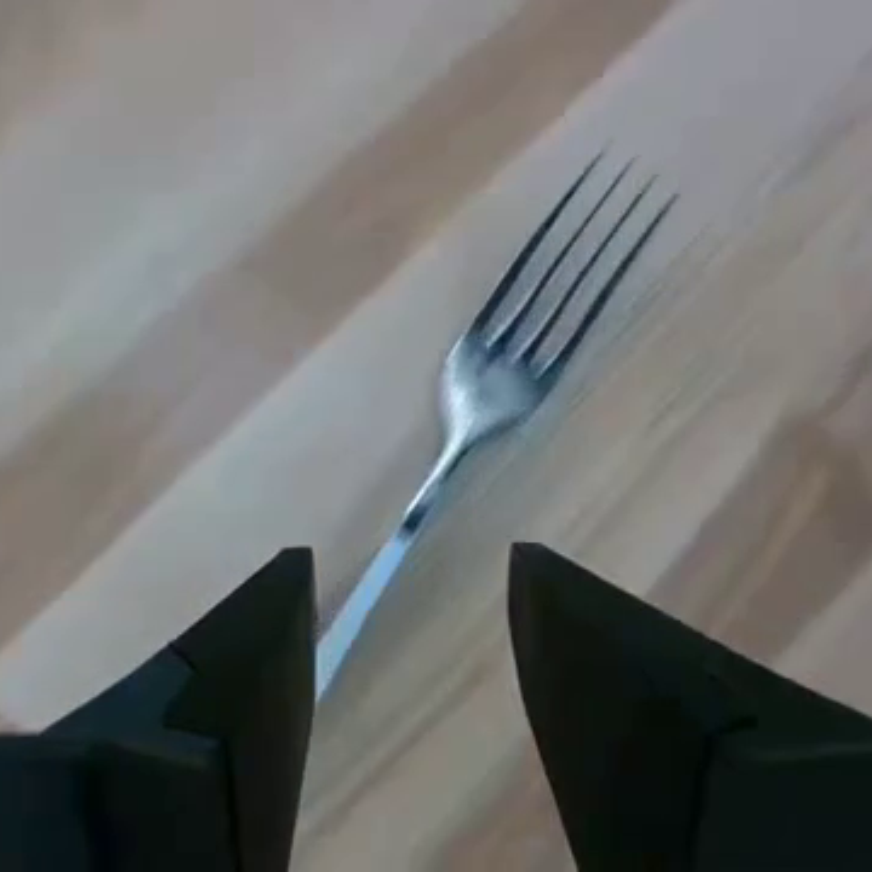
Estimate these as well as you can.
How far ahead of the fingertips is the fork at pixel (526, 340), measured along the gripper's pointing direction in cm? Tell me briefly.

Around 9.4 centimeters forward.

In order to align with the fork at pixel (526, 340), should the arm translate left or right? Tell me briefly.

Should be right.

